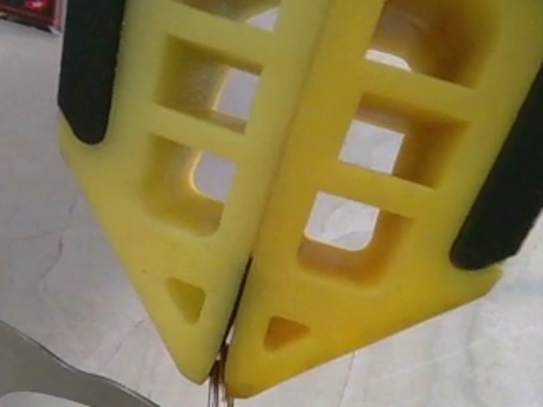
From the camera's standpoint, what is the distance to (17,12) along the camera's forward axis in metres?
0.41

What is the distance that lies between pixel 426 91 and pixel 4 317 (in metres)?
0.26

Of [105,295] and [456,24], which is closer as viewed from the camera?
[456,24]

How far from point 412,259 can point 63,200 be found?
0.28 metres

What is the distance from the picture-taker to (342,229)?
0.33m

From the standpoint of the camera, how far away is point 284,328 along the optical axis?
8.3 centimetres

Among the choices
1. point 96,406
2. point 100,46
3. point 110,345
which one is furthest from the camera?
point 110,345

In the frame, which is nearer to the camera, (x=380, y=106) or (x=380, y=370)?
(x=380, y=106)

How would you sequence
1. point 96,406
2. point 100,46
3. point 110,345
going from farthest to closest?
point 110,345
point 96,406
point 100,46

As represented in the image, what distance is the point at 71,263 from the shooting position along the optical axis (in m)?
0.30

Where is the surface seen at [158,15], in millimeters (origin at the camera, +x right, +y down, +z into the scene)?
(-11, -19, 66)

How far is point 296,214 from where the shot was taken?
7.4 centimetres

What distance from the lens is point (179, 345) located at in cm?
8.3

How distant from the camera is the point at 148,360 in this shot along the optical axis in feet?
0.90

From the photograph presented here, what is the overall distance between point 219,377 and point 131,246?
2.2cm

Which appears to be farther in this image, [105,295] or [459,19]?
[105,295]

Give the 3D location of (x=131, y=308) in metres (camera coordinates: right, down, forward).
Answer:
(-0.062, 0.047, 0.288)

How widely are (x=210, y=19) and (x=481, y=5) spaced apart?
26 mm

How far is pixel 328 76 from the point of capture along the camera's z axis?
6.7 centimetres

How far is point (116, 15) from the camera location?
66 mm

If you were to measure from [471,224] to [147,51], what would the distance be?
38mm

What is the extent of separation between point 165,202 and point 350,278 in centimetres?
2.4

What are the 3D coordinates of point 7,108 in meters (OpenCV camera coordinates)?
(-0.150, -0.054, 0.362)
